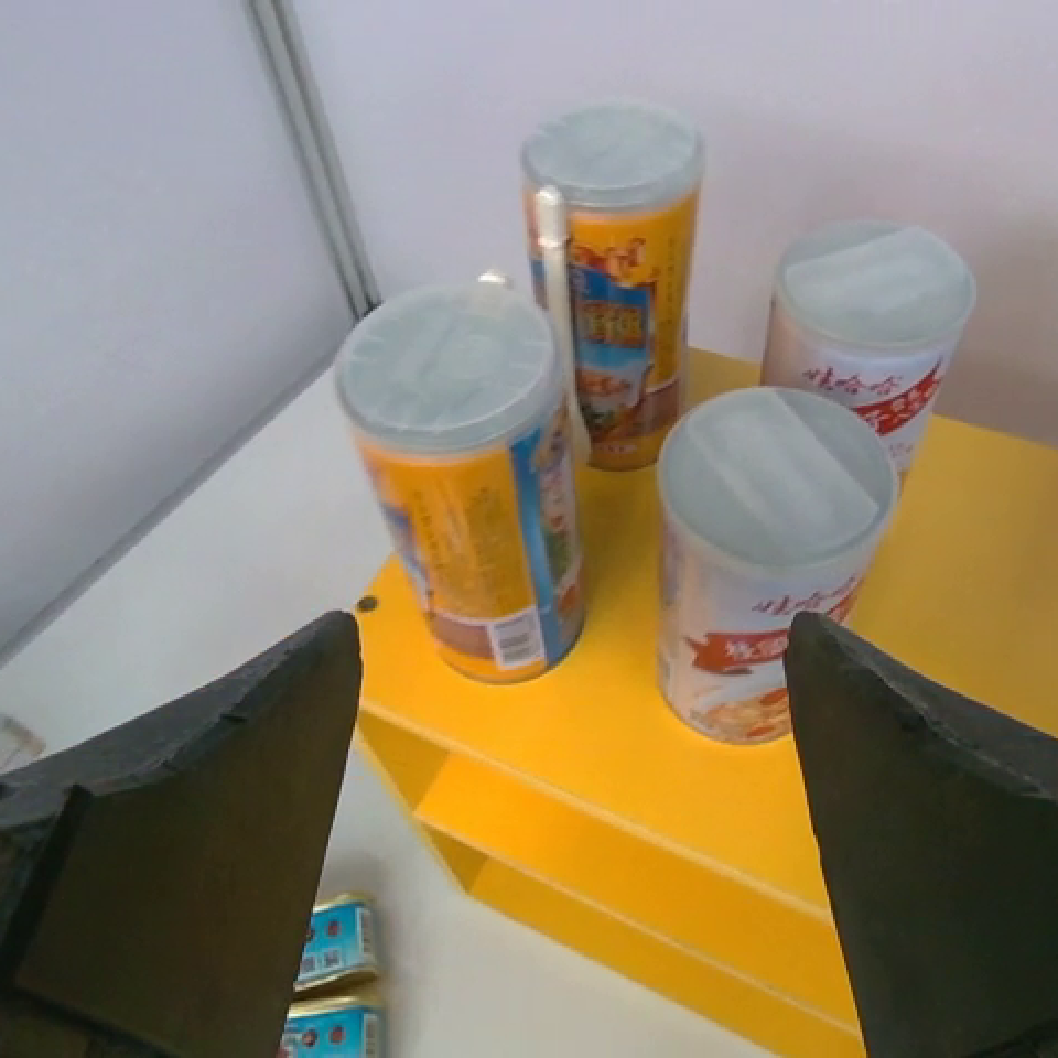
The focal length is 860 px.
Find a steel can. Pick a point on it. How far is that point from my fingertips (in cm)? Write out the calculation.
Where the fingertips would meet: at (571, 626), depth ≈ 14.9 cm
Steel can: at (622, 159), depth ≈ 29.8 cm
Forward = object depth - fingertip depth = 29.8 - 14.9 = 14.9 cm
Right of the fingertips ≈ 1.6 cm
Down from the fingertips ≈ -14.5 cm
Straight-line distance = √(forward² + right² + down²) = √(14.9² + 1.6² + (-14.5)²) = 20.9 cm
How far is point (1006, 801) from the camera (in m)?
0.074
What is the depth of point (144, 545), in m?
0.836
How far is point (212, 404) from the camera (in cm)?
93.5
